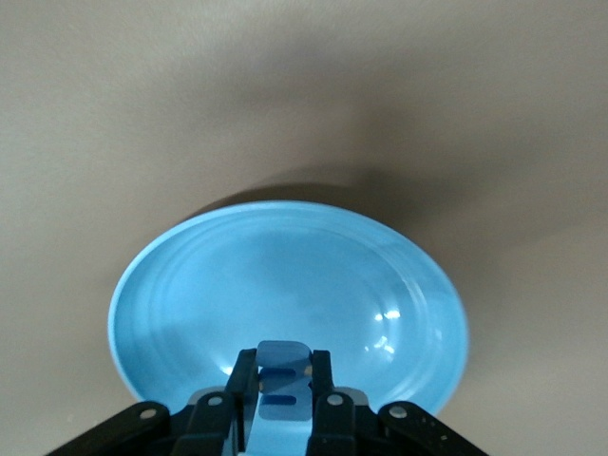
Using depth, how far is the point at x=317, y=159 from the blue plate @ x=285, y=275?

2.6 inches.

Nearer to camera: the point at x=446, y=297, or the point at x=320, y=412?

The point at x=320, y=412.

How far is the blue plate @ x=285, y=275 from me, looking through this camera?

8.0 inches.

